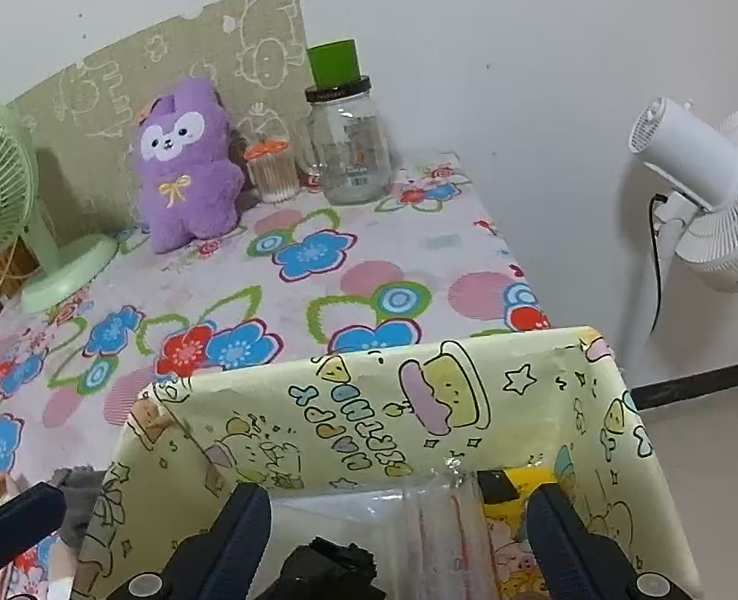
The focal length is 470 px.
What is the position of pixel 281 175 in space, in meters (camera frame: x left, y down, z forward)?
(0.110, -0.159, 0.569)

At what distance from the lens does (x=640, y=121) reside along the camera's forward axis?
0.522 m

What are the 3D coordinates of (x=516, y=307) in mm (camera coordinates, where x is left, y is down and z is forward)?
(-109, 4, 334)

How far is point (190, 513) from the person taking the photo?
184mm

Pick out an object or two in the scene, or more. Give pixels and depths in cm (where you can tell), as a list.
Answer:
- clear plastic packet [451, 581]
- yellow box [371, 406]: 18.3 cm
- purple plush [189, 163]: 51.1 cm
- white floor fan [728, 194]: 45.6 cm

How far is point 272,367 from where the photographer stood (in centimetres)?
18.0

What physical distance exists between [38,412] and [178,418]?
27.9 cm

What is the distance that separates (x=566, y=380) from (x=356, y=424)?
0.088 metres

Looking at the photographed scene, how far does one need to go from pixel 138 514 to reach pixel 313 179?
0.532 metres

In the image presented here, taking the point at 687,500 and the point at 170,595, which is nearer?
the point at 170,595

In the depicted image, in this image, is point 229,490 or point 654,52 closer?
point 229,490

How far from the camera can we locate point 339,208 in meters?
0.528

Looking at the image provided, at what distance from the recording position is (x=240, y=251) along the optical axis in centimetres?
49.4

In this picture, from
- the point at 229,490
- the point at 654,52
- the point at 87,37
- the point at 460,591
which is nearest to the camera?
the point at 460,591

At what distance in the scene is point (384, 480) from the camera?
0.206 metres

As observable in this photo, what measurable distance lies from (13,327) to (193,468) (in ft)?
1.704

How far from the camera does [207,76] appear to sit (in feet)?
1.824

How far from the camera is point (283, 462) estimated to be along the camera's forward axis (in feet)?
0.663
